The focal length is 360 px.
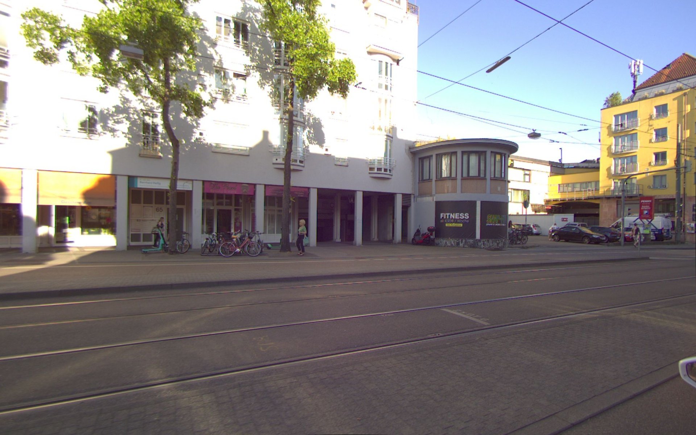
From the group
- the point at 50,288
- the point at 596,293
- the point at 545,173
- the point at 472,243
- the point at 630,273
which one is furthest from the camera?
the point at 545,173

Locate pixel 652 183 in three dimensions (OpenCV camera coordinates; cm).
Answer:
(3684, -428, 4360)

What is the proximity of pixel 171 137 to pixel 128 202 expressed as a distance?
741 cm

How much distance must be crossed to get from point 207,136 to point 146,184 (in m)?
3.81

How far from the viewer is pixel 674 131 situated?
3486cm

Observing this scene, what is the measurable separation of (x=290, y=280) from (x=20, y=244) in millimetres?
13684

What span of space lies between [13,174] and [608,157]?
58515mm

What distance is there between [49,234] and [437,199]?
858 inches

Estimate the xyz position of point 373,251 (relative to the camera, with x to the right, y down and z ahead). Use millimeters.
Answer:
(1161, 1560, 18386)

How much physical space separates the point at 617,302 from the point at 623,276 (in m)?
4.44

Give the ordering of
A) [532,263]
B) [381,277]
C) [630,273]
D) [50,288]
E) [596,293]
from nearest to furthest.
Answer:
[50,288] < [596,293] < [381,277] < [630,273] < [532,263]

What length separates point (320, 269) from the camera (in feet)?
33.5

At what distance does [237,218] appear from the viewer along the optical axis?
74.2 feet

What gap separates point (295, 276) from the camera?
9.45 meters

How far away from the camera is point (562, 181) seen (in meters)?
54.4

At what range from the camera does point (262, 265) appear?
1153 cm

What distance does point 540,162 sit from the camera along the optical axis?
2185 inches

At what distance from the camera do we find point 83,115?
1620cm

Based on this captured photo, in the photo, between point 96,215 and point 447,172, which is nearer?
point 96,215

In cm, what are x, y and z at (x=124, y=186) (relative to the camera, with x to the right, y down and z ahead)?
(-1075, -152, 1697)

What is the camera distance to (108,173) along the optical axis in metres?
16.6

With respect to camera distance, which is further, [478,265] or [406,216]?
[406,216]
